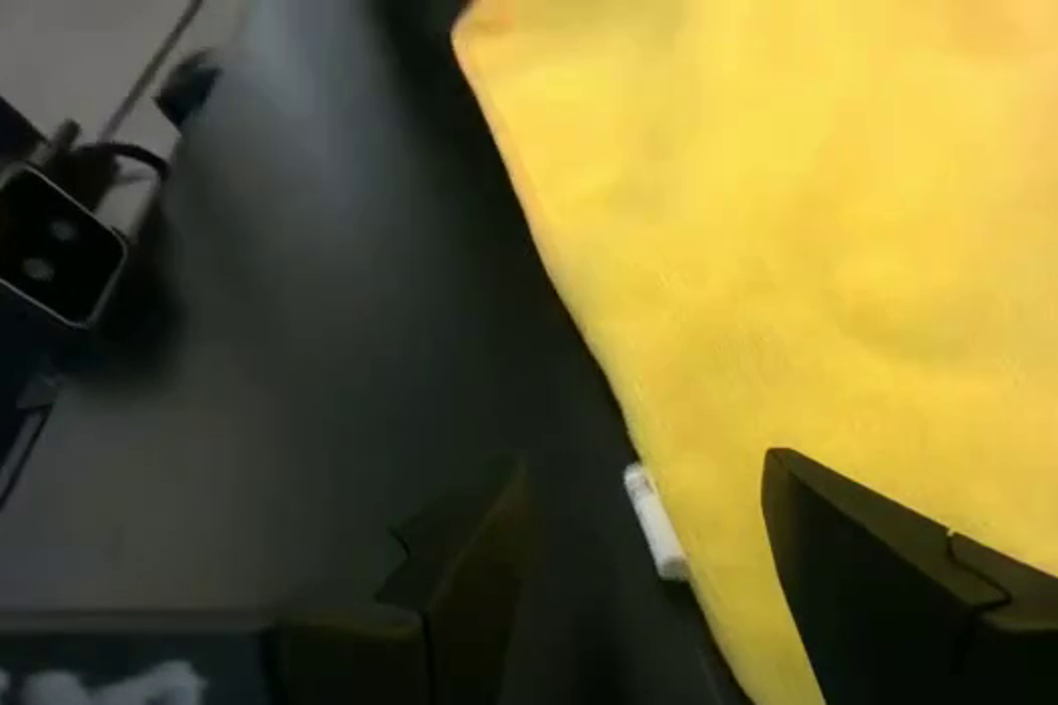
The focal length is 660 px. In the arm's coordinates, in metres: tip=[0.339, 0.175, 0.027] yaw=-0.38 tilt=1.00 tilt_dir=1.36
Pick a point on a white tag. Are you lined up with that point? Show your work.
White tag: at (653, 517)
Spot straight below the gripper: (673, 537)
Offset right in the image ≈ -0.004 m
Offset up in the image ≈ 0.005 m
Image right, in the arm's axes = (cos(yaw), sin(yaw)) = (cos(-0.38), sin(-0.38)) = (0.929, -0.371)
Image up, in the arm's axes = (-sin(yaw), cos(yaw)) = (0.371, 0.929)
Move = offset right × image right + offset up × image up = -0.004 × (0.929, -0.371) + 0.005 × (0.371, 0.929) = (-0.002, 0.006) m
Goal = tip + move = (0.339, 0.175) + (-0.002, 0.006) = (0.337, 0.181) m
Length of the move = √((-0.002)² + 0.006²) = 0.006 m
Lined up (within 0.02 m)? 0.006 < 0.02, so yes
